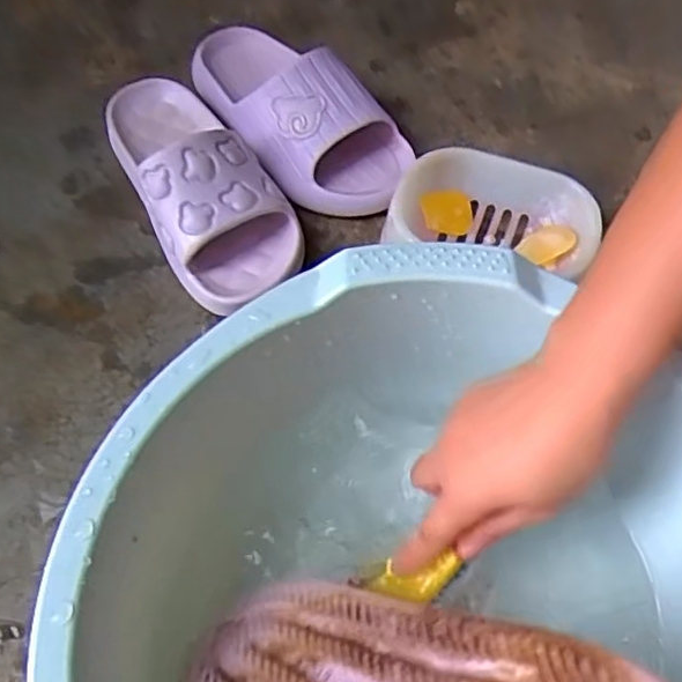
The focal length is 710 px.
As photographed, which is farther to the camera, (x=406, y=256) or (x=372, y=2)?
(x=372, y=2)

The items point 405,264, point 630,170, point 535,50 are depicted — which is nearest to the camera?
point 405,264

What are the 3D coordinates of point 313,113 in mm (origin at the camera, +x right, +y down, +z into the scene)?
(-22, -186, 585)

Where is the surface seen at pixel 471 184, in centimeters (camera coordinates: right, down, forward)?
(10.4, -12.6, 56.8)

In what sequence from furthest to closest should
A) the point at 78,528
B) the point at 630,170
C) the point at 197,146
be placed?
the point at 630,170 → the point at 197,146 → the point at 78,528

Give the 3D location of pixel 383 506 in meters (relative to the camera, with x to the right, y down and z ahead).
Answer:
(0.027, 0.104, 0.442)

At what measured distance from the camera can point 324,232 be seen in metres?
0.600

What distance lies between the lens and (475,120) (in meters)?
0.644

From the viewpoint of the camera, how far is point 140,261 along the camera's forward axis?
58.6 centimetres

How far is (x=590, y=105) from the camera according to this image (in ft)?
2.206

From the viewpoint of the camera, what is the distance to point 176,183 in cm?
53.2

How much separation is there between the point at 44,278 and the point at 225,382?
24.4cm

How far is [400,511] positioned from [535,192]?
28.0 centimetres

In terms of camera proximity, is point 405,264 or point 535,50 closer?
point 405,264

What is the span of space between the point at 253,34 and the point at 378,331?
0.411m

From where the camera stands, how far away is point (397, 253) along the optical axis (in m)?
0.385

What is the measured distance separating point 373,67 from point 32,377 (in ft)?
1.426

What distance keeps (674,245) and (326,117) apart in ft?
1.127

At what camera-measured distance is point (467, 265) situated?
15.00 inches

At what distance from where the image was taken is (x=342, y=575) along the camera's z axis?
16.84 inches

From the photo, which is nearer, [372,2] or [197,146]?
[197,146]

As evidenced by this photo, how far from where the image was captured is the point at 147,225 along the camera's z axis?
600mm

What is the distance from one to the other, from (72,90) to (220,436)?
44.0cm
